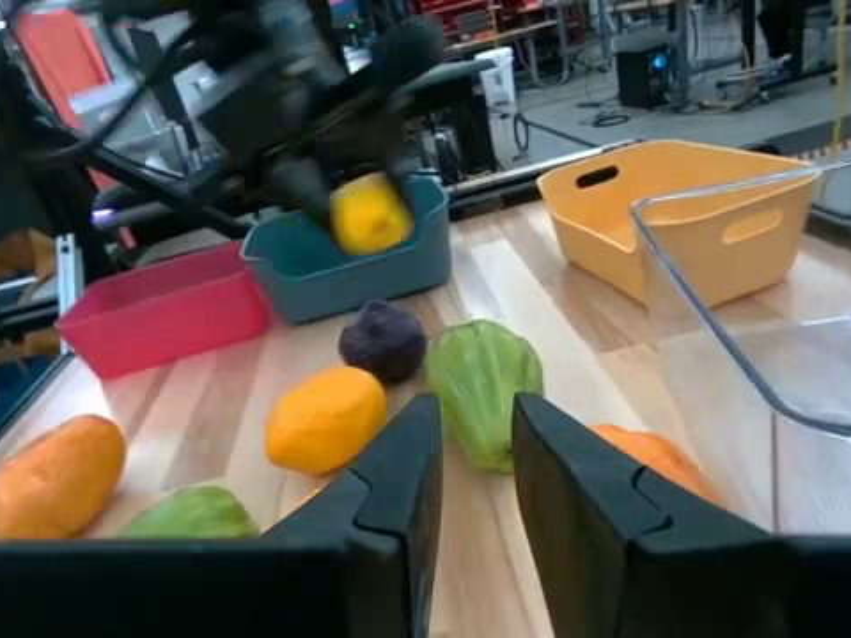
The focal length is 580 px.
- Q: lateral offset of the orange basket near (727, 233) from the end effector's fingertips. No need to be exact. Write numbers in words.
- right eight inches
- Teleop check — nudging the hand 10 inches forward, would it still be short of the yellow fruit near (330, 413)?
- nope
- The gripper tips — how far from the teal basket near (318, 282)? No need to be exact. Write numbers in words.
- eighteen inches
- distance gripper fingertips→the green squash near (483, 364)? No need to be exact. Write numbers in words.
- nine inches
- In the approach direction, what's the distance between the fingertips and the orange basket near (727, 233)? No need to be exact. Write numbers in words.
- eleven inches
- Does the yellow fruit near (330, 413) lie left or right of the jaws?
- left
